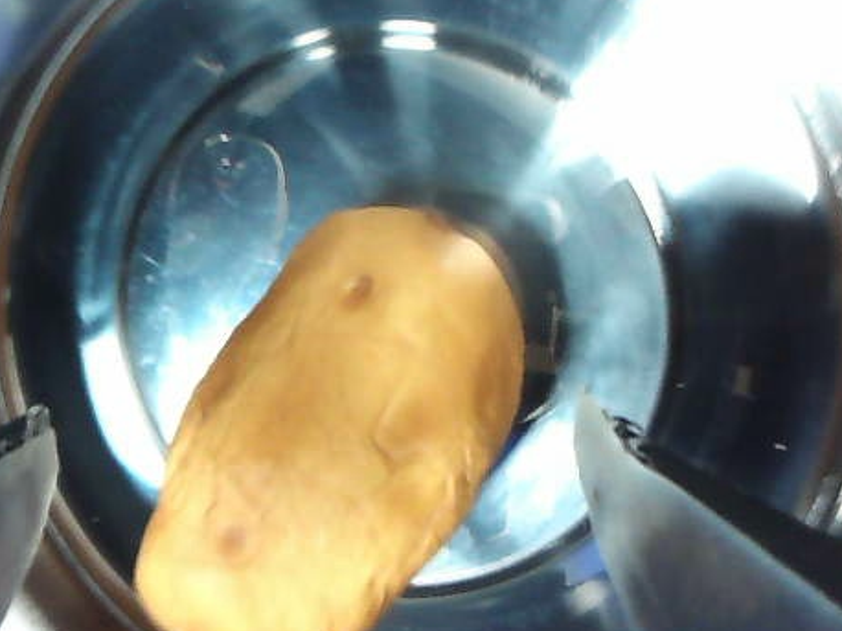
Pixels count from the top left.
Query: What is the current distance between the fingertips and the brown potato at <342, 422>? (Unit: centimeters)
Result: roughly 0.4 cm
